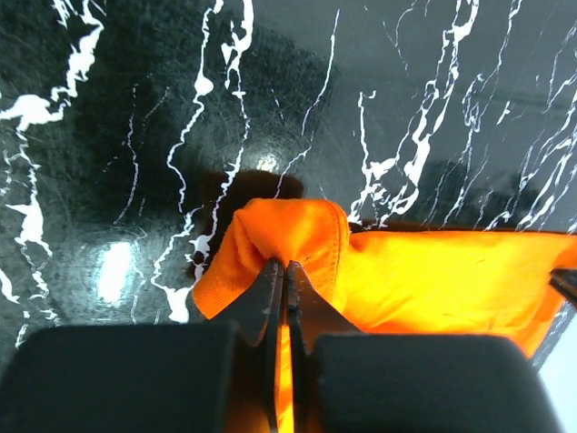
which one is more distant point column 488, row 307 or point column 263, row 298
Point column 488, row 307.
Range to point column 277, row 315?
0.08 m.
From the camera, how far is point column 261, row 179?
0.17 m.
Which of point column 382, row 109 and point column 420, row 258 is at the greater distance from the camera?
Point column 420, row 258.
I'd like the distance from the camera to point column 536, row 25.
0.22 m.
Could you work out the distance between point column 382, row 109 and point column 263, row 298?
0.13 m.
